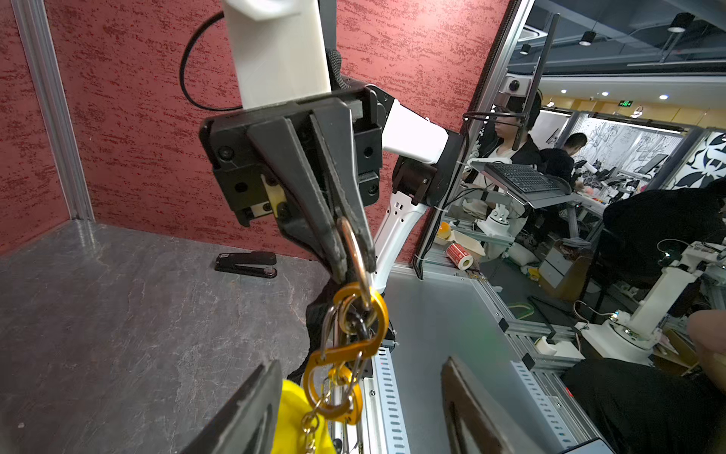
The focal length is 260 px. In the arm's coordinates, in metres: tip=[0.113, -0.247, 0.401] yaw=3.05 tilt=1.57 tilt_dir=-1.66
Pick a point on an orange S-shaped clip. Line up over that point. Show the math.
Orange S-shaped clip: at (364, 349)
Spot straight below the gripper: (360, 369)
Gap right in the image: about 0.001 m
Gap up in the image: about 0.005 m
Image right, in the arm's axes = (cos(yaw), sin(yaw)) = (cos(3.05), sin(3.05)) = (-0.996, 0.091)
Image up, in the arm's axes = (-sin(yaw), cos(yaw)) = (-0.091, -0.996)
Move = gap right * image right + gap up * image up = 0.001 * (-0.996, 0.091) + 0.005 * (-0.091, -0.996) = (-0.001, -0.005) m
Goal = tip + move = (0.113, -0.247) + (-0.001, -0.005) = (0.112, -0.252) m
Length of the move = sqrt((-0.001)^2 + (-0.005)^2) = 0.005 m
Lined up already (within 0.02 m)? 0.005 < 0.02, so yes
